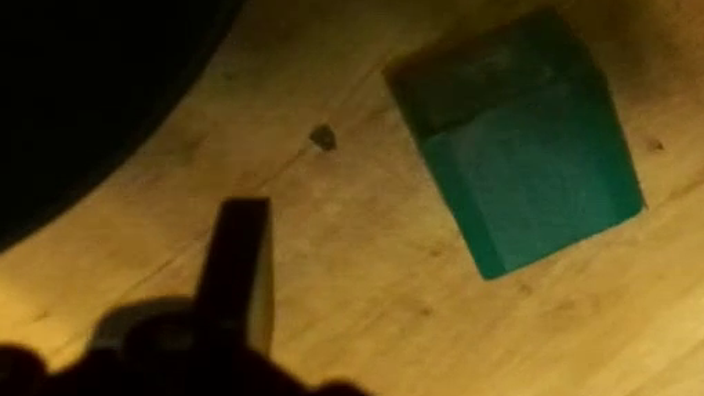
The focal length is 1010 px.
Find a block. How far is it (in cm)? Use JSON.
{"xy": [539, 151], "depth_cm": 20.1}
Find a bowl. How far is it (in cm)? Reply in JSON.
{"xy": [35, 32], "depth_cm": 17.2}
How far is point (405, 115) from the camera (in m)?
0.207
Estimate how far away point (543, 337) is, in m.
0.260
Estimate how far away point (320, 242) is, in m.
0.234
